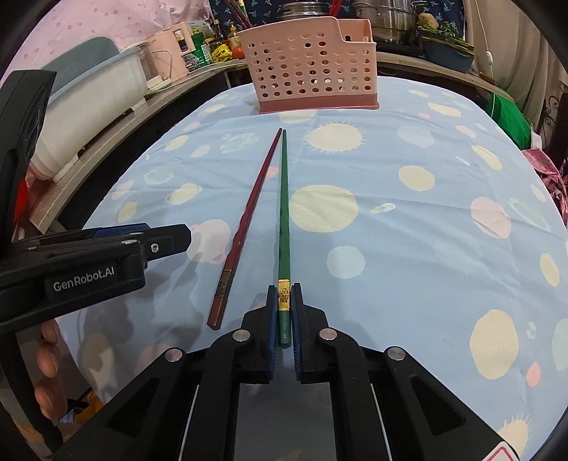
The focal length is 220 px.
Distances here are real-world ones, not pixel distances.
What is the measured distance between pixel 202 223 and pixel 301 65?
24.4 centimetres

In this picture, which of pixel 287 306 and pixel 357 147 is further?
pixel 357 147

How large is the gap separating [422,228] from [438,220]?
0.02m

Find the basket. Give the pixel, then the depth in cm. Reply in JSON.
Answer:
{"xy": [309, 73], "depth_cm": 23.6}

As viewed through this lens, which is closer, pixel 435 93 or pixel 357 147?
pixel 357 147

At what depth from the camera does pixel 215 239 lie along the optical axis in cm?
16.7

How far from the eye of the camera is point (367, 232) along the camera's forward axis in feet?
0.47

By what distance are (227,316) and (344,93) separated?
30.7cm

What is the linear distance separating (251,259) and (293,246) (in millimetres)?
30

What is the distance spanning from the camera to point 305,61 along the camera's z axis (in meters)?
0.22

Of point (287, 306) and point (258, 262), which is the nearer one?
point (287, 306)

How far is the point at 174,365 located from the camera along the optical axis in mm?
57

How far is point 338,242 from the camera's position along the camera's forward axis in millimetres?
145

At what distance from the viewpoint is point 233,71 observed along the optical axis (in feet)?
2.24

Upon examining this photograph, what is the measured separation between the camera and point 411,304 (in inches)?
4.27

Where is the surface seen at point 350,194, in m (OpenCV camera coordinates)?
(0.052, -0.035, 0.167)

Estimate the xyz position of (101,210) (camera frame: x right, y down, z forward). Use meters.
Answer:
(-0.286, -0.043, 0.251)

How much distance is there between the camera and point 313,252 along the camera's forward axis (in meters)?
0.14
